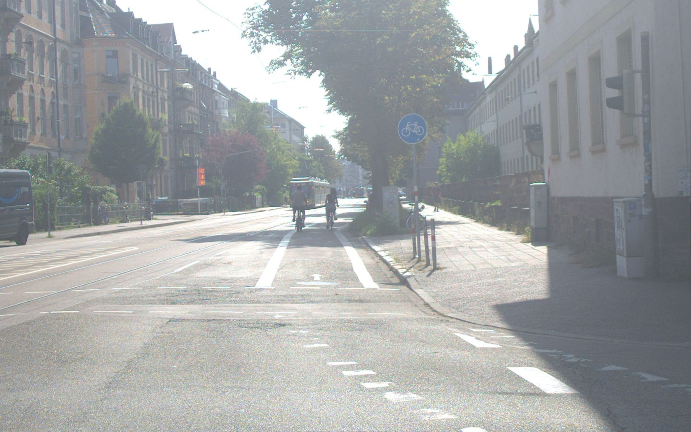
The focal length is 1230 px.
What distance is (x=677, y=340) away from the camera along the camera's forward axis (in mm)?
12174

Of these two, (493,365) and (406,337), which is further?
(406,337)

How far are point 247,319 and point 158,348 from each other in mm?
2899

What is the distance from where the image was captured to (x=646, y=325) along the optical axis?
1316 cm

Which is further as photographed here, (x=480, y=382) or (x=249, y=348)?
(x=249, y=348)

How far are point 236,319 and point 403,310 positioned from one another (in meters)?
2.39

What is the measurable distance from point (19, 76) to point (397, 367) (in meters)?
64.1

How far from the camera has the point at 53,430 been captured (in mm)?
7663

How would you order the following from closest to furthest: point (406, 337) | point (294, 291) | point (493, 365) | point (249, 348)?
point (493, 365), point (249, 348), point (406, 337), point (294, 291)

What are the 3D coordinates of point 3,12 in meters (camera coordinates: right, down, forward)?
(-19.45, -11.33, 70.64)

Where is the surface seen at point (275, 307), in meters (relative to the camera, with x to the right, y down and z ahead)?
(-0.88, 1.23, 15.97)

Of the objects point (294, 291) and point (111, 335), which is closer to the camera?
point (111, 335)

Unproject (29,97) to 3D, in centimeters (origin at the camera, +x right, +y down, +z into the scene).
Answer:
(-1943, -702, 7641)

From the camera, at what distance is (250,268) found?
955 inches

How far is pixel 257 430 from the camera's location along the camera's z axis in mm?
7615

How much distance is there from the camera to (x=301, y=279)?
834 inches

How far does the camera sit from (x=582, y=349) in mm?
11654

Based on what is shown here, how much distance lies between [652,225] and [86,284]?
9.60m

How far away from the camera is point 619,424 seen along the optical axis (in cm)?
764

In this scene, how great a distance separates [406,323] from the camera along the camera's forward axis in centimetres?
1430

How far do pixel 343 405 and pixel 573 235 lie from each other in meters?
14.8

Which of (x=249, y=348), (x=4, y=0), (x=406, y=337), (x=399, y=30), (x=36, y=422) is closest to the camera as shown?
(x=36, y=422)

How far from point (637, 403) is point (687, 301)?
6.25 metres
